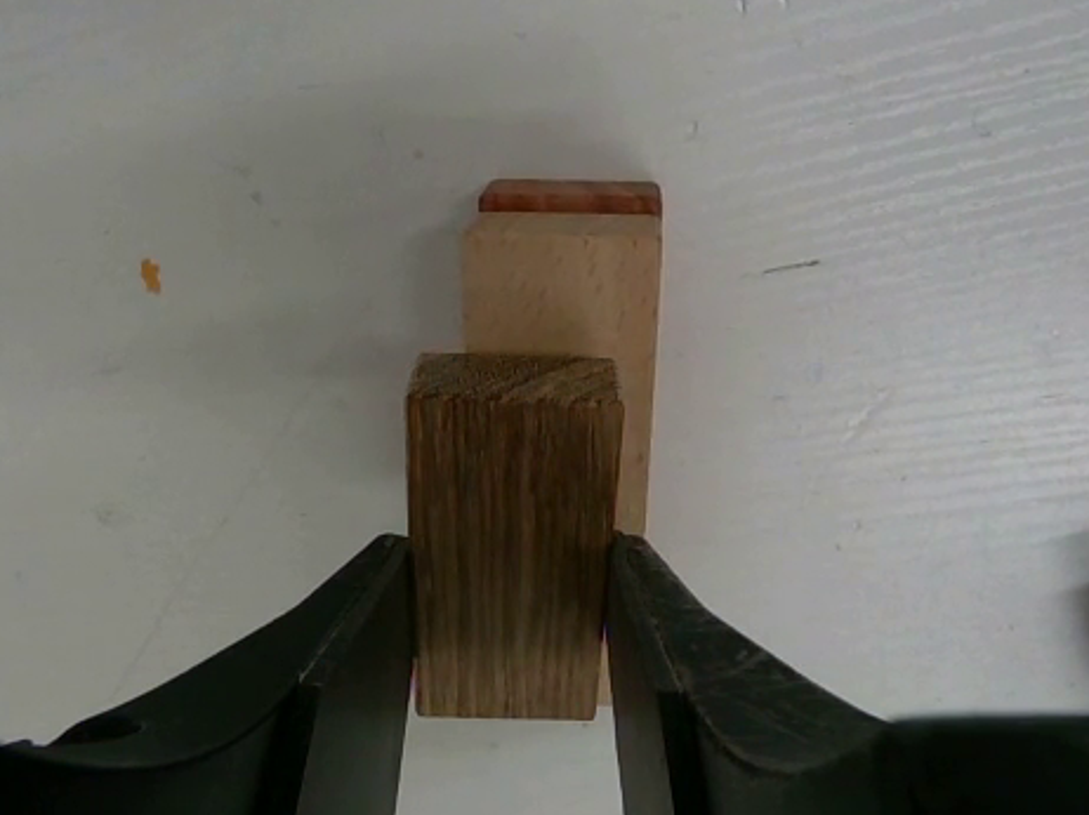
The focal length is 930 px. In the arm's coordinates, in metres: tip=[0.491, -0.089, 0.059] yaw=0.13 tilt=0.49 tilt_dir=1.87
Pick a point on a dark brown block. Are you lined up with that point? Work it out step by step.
Dark brown block: pixel (515, 436)
Going straight down, the gripper lands at: (508, 551)
Error right in the image ≈ 0.003 m
Error up in the image ≈ 0.025 m
Image right, in the arm's axes = (cos(yaw), sin(yaw)) = (cos(0.13), sin(0.13)) = (0.992, 0.130)
Image up, in the arm's axes = (-sin(yaw), cos(yaw)) = (-0.130, 0.992)
Move = error right × image right + error up × image up = 0.003 × (0.992, 0.130) + 0.025 × (-0.130, 0.992) = (0.000, 0.025) m
Goal = tip + move = (0.491, -0.089) + (0.000, 0.025) = (0.491, -0.064) m
Length of the move = √(0.000² + 0.025²) = 0.025 m
Lined up (within 0.02 m)? 0.025 ≥ 0.02, so no
